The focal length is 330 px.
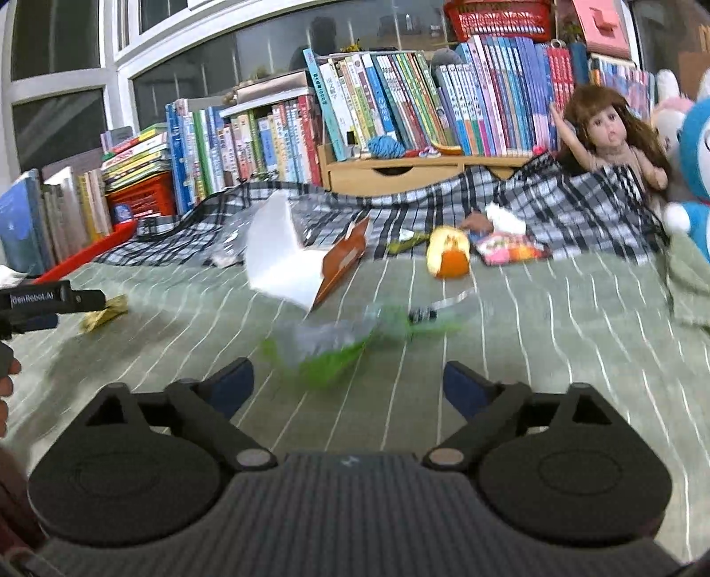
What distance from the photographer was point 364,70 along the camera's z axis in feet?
1.749

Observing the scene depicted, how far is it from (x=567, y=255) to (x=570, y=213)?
0.139 meters

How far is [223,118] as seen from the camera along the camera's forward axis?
1.939 feet

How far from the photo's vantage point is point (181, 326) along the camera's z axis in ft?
0.960

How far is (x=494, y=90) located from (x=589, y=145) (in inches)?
7.68

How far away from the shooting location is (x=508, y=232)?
368mm

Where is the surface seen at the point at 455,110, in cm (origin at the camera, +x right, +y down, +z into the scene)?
(17.9, -29.8, 49.3)

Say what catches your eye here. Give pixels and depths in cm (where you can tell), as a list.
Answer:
- orange peel [448,253]: 29.0 cm
- torn white carton [284,262]: 37.6 cm
- gold wrapper [105,314]
- doll [612,137]: 32.4 cm
- wooden drawer box [399,171]: 55.7 cm
- pink snack packet [510,253]: 30.1 cm

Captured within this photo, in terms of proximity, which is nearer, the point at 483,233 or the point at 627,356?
the point at 627,356

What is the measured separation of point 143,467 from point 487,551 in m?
0.060

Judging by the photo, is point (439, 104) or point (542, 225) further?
point (439, 104)

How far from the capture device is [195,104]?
591 millimetres

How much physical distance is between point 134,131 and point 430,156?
94.8 cm

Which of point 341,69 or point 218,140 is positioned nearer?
point 341,69

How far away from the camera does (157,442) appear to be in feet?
0.179

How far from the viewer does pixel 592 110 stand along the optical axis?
327 mm

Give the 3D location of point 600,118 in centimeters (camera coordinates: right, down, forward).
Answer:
(35.3, -23.6, 32.5)

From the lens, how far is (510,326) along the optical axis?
0.230 meters
